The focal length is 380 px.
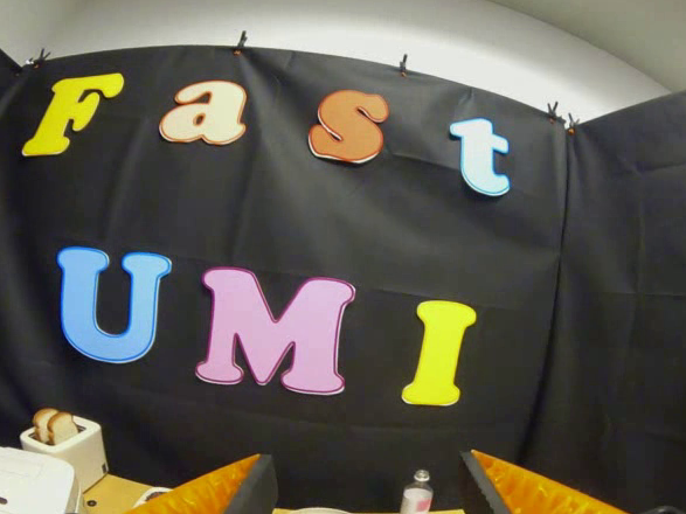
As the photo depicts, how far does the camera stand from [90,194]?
806 millimetres

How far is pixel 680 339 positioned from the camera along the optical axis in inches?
22.26

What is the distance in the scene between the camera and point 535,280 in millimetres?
988

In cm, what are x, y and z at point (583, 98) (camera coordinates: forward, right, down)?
(120.9, 98.7, -79.3)

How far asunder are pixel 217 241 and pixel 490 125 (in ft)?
2.906

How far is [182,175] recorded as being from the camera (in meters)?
0.876

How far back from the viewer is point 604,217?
87.8 cm

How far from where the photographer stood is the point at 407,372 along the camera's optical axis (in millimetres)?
886

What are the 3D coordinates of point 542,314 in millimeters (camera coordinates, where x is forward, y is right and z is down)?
(978, 587, 183)

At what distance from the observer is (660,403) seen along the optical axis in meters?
0.558

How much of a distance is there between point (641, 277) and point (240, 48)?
4.379 feet

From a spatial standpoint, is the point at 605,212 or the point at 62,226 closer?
the point at 62,226

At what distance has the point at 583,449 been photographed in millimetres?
715

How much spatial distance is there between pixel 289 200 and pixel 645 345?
968mm

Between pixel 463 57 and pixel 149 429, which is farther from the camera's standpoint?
pixel 463 57

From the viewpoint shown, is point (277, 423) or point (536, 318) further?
point (536, 318)

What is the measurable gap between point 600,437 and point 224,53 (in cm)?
161.4

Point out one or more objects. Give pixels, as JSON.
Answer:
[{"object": "cooker", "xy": [8, 499]}]
